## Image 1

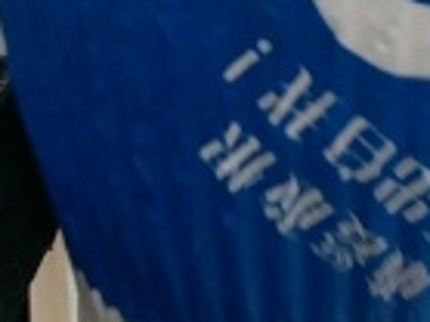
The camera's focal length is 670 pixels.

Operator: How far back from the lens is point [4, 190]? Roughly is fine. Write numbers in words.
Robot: nine centimetres
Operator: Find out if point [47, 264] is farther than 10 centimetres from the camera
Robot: yes
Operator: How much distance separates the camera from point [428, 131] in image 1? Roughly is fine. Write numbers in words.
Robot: six centimetres
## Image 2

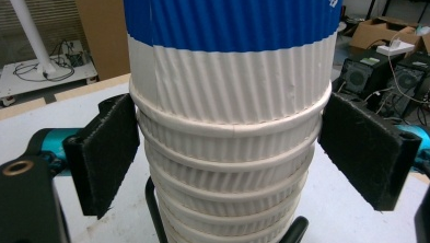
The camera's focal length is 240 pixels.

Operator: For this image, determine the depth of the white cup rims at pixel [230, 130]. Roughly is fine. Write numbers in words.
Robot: six centimetres
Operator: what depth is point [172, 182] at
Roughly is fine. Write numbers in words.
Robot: eight centimetres
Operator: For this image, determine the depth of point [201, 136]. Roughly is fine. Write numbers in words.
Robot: six centimetres
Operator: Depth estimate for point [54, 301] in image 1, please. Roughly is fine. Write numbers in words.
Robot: twenty-two centimetres
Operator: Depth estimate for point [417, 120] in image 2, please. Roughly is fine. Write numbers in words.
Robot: one hundred fifty-one centimetres
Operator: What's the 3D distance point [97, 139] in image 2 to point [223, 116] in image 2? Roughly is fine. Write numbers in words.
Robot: four centimetres
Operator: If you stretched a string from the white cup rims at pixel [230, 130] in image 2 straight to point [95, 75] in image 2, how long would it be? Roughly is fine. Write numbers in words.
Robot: two hundred eight centimetres
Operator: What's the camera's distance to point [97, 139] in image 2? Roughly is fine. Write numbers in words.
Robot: seven centimetres
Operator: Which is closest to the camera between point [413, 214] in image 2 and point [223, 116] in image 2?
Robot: point [223, 116] in image 2
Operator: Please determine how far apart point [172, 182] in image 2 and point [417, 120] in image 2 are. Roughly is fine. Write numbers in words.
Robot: one hundred ninety-three centimetres
